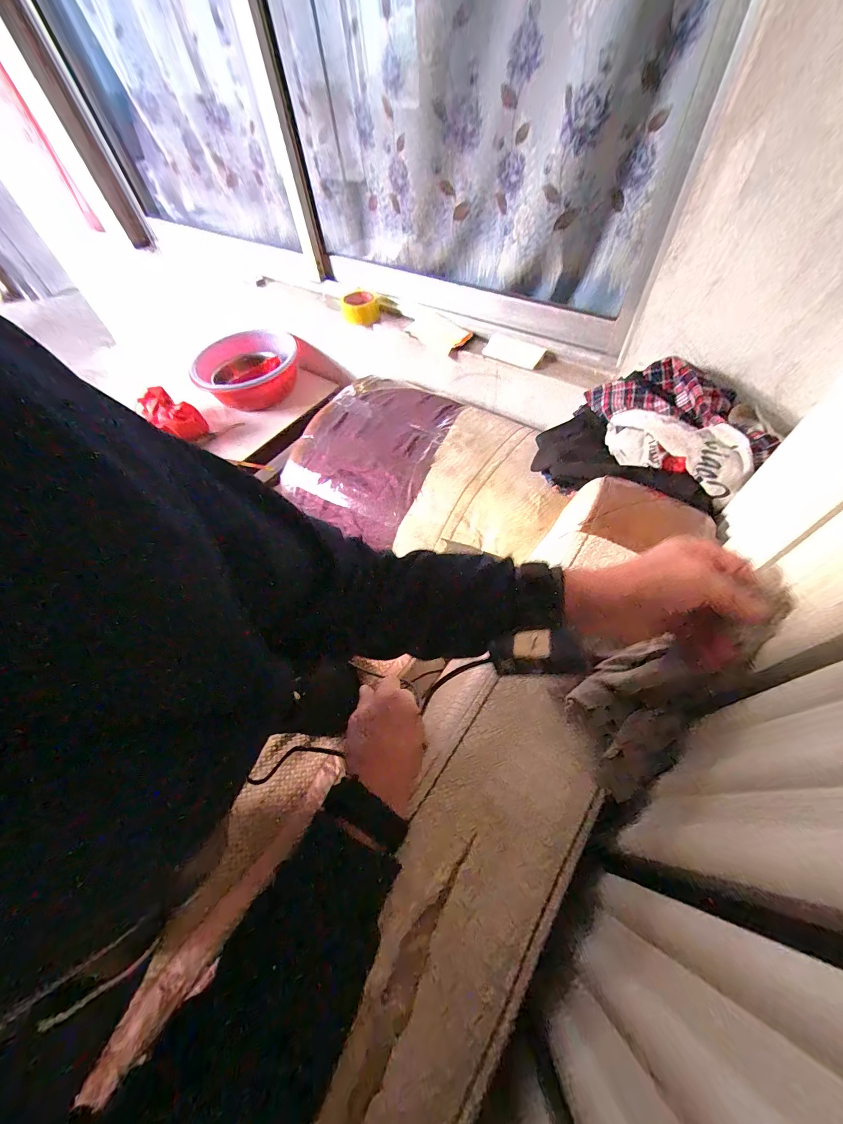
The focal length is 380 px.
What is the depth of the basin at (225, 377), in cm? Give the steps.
Edges: (189, 369), (298, 369)
Physical size ≈ 38.3 cm
Size in pixels = 298 − 189 = 109 px
Depth = focal length × physical size ÷ size in pixels = 380 × 38.3 ÷ 109 = 133.5 cm
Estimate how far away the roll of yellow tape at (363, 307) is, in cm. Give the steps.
Edges: (341, 309), (380, 309)
Physical size ≈ 11.5 cm
Size in pixels = 380 − 341 = 39 px
Depth = focal length × physical size ÷ size in pixels = 380 × 11.5 ÷ 39 = 112.1 cm
